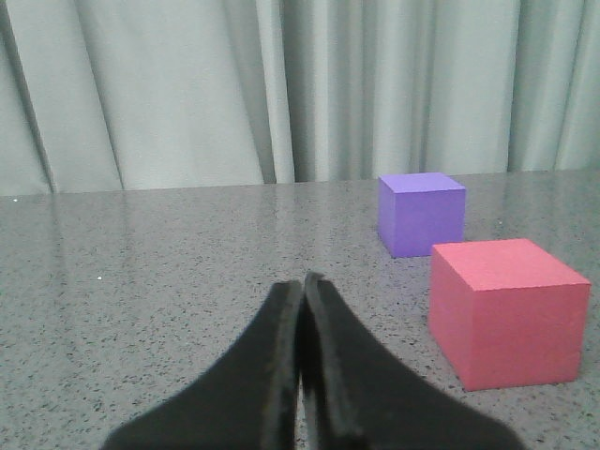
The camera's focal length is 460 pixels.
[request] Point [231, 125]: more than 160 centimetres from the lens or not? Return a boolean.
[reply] false
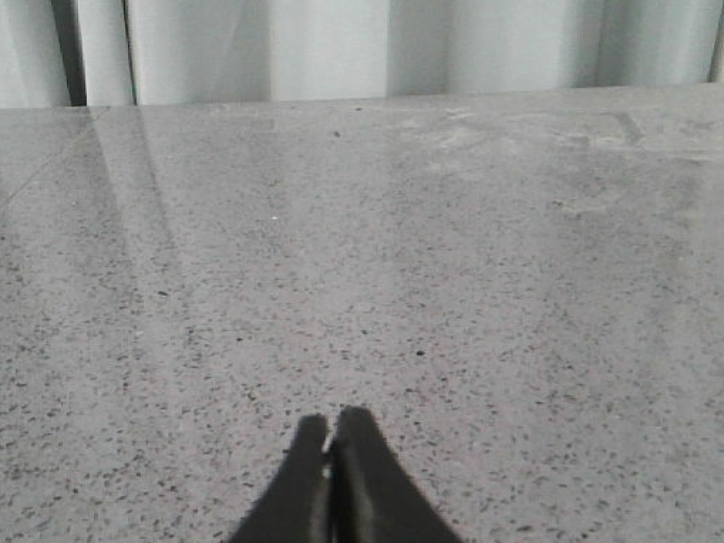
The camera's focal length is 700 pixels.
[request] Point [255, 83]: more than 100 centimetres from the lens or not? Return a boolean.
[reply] false
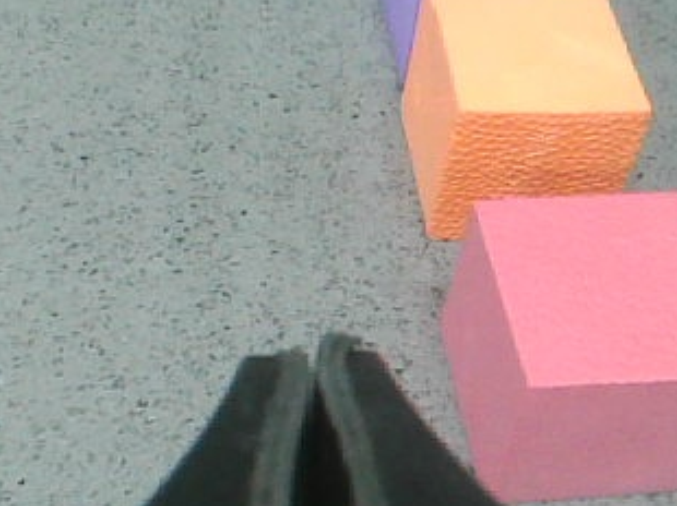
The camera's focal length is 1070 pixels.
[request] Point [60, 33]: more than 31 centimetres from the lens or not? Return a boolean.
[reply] true
